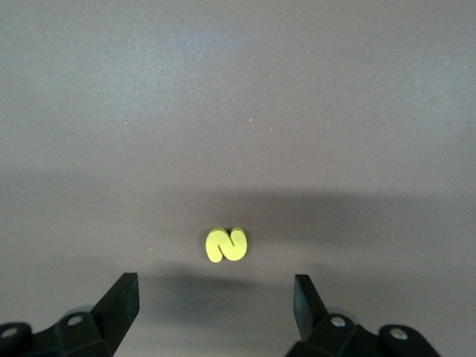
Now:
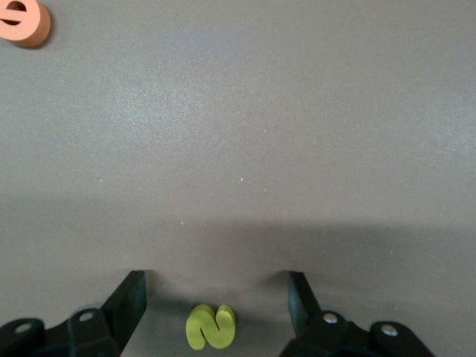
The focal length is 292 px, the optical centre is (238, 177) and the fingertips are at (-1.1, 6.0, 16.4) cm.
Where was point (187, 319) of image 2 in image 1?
[206, 238]
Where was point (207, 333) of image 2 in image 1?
[224, 248]
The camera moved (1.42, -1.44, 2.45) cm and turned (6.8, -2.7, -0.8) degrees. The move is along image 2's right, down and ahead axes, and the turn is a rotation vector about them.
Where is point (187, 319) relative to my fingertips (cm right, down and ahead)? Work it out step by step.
Same point in image 1: (206, 238)
Lens distortion: small
With the camera's turn undone = (206, 238) rotated by (-6.8, 2.7, 0.8) degrees = (218, 275)
Disparity in y = 275 - 319 = -44 px
Pixels from centre = 275 - 177 = 98 px
Depth = (focal length * move down - pixels from centre * move ahead) / disparity = (292 * (-1.44) - 98 * 2.45) / (-44) = (-420.48 - 240.1) / (-44) = -660.58 / (-44) = 15.0 cm
Right of the camera = (x - centre x) * depth / focal length = (187 - 238) * 15.0 / 292 = -2.6 cm
Down from the camera = (y - centre y) * depth / focal length = (319 - 177) * 15.0 / 292 = 7.3 cm
From the fingertips = (right, down, depth) - fingertips = (-2.6, 7.3, 15.0) - (-1.1, 6.0, 16.4) = (-1.5, 1.3, -1.4) cm
Is that point where the fingertips would close? maybe
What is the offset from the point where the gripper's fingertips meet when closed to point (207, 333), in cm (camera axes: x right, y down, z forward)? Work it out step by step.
Same point in image 1: (224, 248)
Lens distortion: small
With the camera's turn undone = (224, 248) rotated by (-6.8, 2.7, 0.8) degrees = (236, 286)
Disparity in y = 286 - 333 = -47 px
Pixels from centre = 286 - 177 = 109 px
Depth = (focal length * move down - pixels from centre * move ahead) / disparity = (292 * (-1.44) - 109 * 2.45) / (-47) = (-420.48 - 267.05) / (-47) = -687.53 / (-47) = 14.6 cm
Right of the camera = (x - centre x) * depth / focal length = (207 - 238) * 14.6 / 292 = -1.5 cm
Down from the camera = (y - centre y) * depth / focal length = (333 - 177) * 14.6 / 292 = 7.8 cm
From the fingertips = (right, down, depth) - fingertips = (-1.5, 7.8, 14.6) - (-1.1, 6.0, 16.4) = (-0.4, 1.8, -1.8) cm
Is that point where the fingertips would close? maybe
